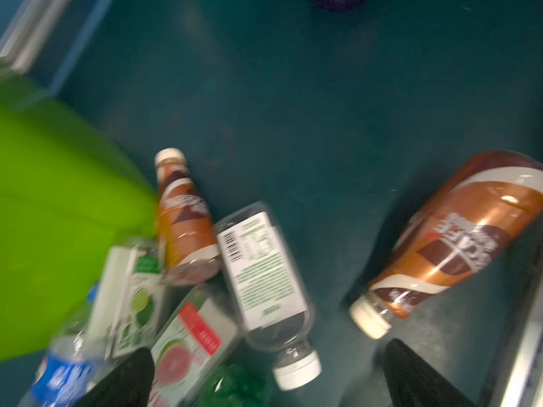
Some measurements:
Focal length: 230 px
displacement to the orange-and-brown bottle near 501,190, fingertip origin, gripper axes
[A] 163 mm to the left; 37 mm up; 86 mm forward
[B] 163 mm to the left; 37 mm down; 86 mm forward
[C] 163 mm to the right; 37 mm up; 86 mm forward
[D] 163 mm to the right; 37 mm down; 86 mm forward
[C]
